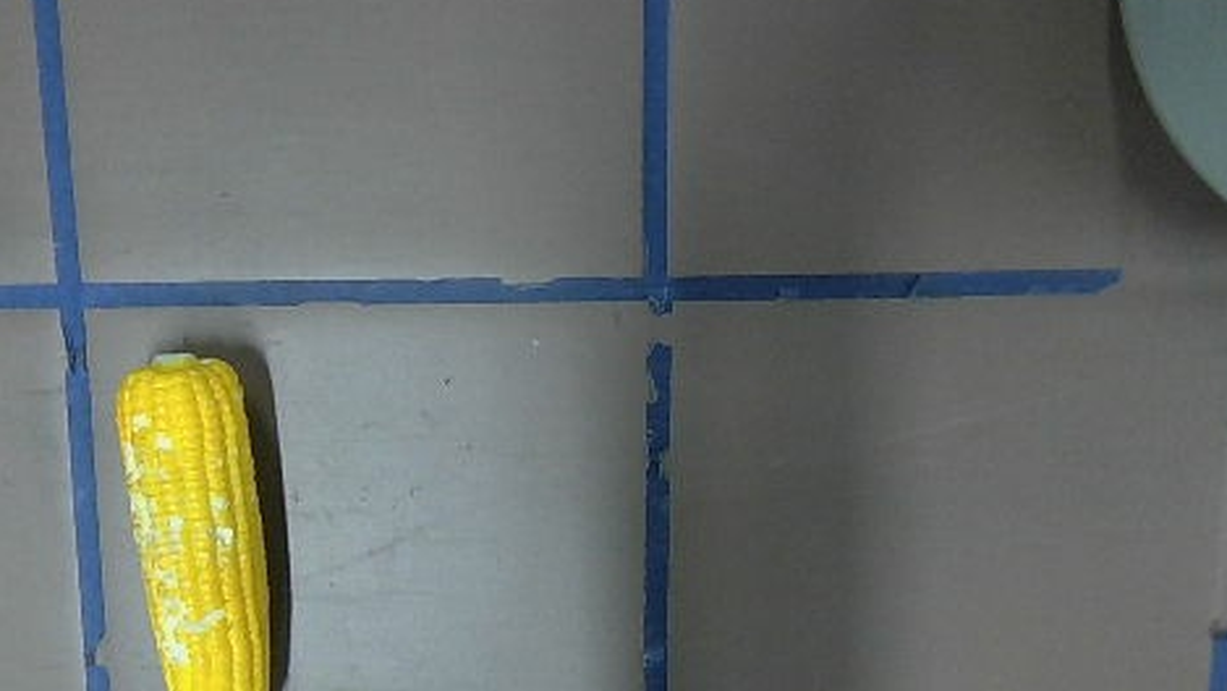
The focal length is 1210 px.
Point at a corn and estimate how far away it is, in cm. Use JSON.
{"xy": [187, 448], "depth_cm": 45.7}
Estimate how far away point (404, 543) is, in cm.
51.0
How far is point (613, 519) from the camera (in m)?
0.505
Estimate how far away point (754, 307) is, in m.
0.488
